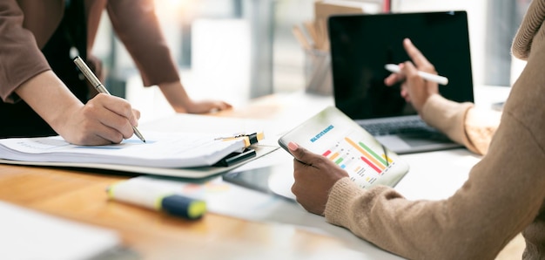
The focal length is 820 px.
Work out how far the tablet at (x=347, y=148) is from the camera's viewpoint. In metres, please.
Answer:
About 1.209 m
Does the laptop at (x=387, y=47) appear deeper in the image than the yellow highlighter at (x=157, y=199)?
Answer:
Yes
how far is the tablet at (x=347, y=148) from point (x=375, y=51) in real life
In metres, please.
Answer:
About 0.508 m
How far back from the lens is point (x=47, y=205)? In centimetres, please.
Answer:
About 102.3 cm
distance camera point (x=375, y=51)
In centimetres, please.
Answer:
About 167.1 cm
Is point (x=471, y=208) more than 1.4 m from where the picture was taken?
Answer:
No
